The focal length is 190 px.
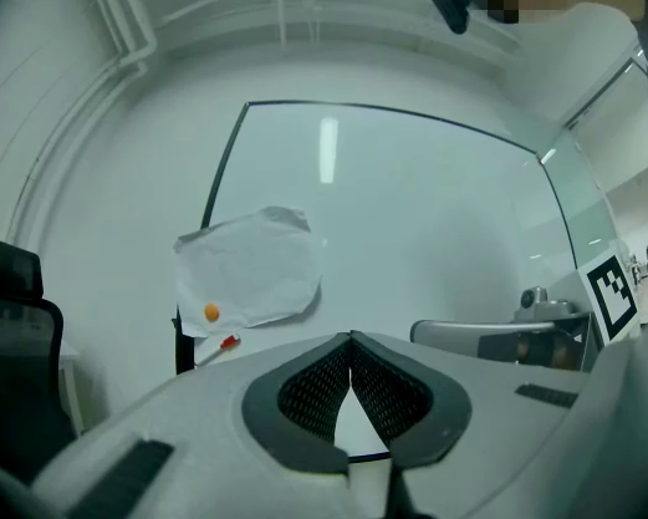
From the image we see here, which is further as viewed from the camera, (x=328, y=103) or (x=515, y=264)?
(x=328, y=103)

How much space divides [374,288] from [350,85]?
93.2cm

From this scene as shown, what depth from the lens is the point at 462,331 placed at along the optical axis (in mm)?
110

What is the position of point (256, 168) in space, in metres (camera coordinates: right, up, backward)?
(-0.163, 0.212, -0.407)

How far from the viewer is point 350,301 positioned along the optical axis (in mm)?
346

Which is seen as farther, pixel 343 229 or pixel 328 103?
pixel 328 103

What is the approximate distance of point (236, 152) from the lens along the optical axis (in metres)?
0.419

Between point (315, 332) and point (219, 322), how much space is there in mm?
186

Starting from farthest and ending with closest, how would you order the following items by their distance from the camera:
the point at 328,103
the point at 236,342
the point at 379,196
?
the point at 328,103, the point at 379,196, the point at 236,342

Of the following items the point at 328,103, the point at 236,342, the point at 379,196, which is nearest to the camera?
the point at 236,342

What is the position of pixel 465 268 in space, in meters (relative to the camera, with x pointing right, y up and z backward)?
(0.315, -0.026, -0.354)

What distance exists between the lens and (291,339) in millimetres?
335

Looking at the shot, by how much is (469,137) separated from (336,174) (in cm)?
49.7

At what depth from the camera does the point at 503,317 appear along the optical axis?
0.329 metres

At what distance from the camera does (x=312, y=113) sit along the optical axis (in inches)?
17.53

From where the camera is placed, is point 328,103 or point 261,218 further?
point 328,103

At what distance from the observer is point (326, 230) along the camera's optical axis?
1.224 feet

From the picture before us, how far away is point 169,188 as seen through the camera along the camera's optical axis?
40.5 centimetres

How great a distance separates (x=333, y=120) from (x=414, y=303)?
20.04 inches

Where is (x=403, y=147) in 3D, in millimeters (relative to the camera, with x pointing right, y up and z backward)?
(209, 297, -419)

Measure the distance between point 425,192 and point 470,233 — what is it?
0.150 meters

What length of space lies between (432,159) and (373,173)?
0.605 ft

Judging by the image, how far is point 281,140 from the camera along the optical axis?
424mm
